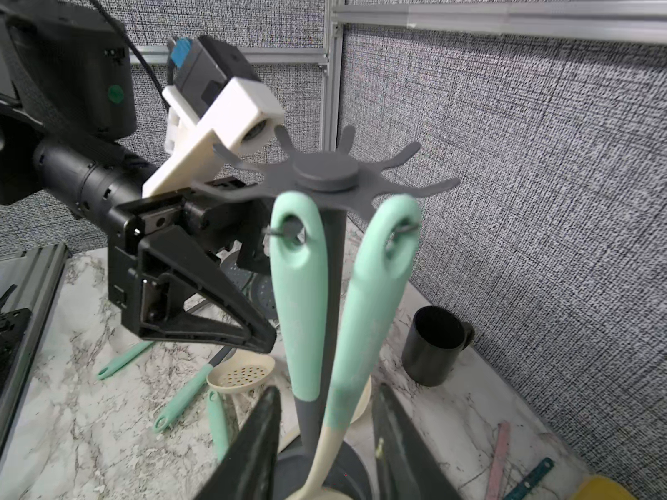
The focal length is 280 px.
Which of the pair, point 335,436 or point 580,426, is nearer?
point 335,436

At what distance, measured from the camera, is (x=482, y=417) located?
1.481 feet

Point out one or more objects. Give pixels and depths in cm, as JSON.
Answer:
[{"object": "kitchen utensil rack", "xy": [327, 166], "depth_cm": 11.2}]

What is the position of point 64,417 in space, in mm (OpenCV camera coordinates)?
(-395, 229, 407)

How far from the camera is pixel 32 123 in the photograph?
0.541ft

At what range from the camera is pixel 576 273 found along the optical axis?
1.298ft

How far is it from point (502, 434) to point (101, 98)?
583 millimetres

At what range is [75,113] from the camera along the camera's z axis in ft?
0.523

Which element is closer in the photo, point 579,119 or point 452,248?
point 579,119

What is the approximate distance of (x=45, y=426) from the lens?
39.7cm

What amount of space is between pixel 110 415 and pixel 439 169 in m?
0.684

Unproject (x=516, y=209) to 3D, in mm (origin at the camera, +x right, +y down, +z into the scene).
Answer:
(291, -61, 449)

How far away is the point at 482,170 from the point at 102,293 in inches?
30.98

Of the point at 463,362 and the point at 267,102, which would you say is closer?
the point at 267,102

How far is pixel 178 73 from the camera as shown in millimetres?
163

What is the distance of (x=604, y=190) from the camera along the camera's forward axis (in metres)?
0.348

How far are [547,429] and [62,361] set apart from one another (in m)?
0.795

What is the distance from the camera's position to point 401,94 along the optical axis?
61.0cm
